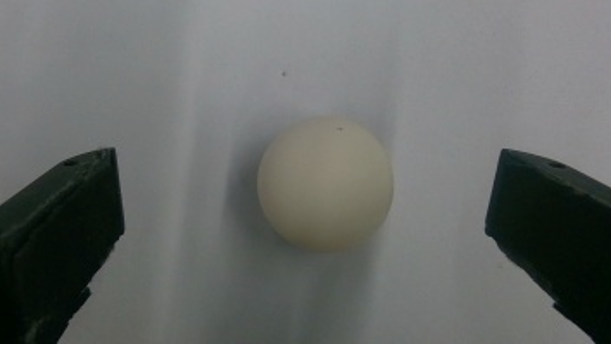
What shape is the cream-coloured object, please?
Round, like a ball
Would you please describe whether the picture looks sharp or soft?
Rather soft and slightly blurry
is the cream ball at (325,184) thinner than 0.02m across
No.
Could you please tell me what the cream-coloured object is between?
Two dark gripper fingers
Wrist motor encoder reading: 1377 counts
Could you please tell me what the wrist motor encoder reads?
The wrist motor encoder reads 1377 counts.
